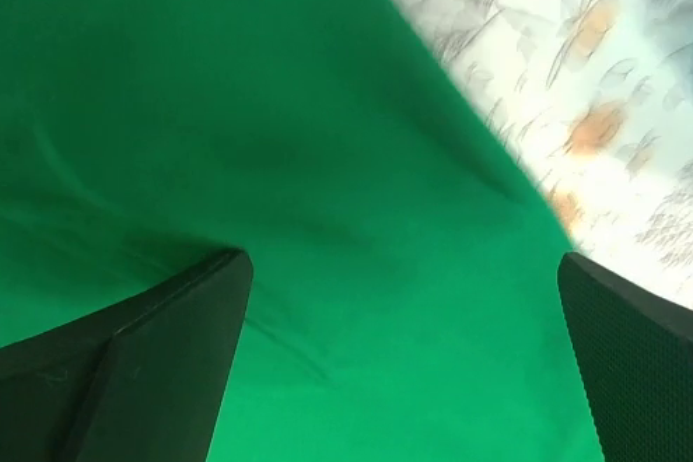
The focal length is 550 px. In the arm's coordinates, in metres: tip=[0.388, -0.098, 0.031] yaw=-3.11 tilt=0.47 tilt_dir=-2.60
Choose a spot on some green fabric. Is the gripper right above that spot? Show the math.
Green fabric: at (199, 80)
Where the gripper would land: (374, 221)
Gap right in the picture ≈ -0.038 m
Gap up in the picture ≈ 0.053 m
Picture right, in the arm's axes = (cos(yaw), sin(yaw)) = (cos(-3.11), sin(-3.11)) = (-1.000, -0.032)
Picture up, in the arm's axes = (-sin(yaw), cos(yaw)) = (0.032, -1.000)
Move = gap right * picture right + gap up * picture up = -0.038 * (-1.000, -0.032) + 0.053 * (0.032, -1.000) = (0.040, -0.052) m
Goal = tip + move = (0.388, -0.098) + (0.040, -0.052) = (0.428, -0.150) m
Distance to move = sqrt(0.040^2 + (-0.052)^2) = 0.066 m
Lined up (within 0.02 m)? 0.066 >= 0.02, so no
